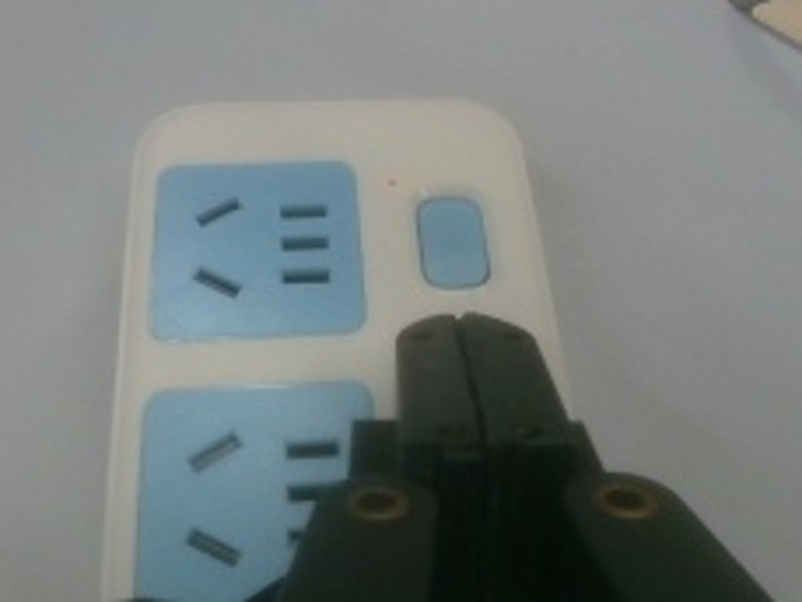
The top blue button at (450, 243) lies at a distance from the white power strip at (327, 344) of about 1 inch.
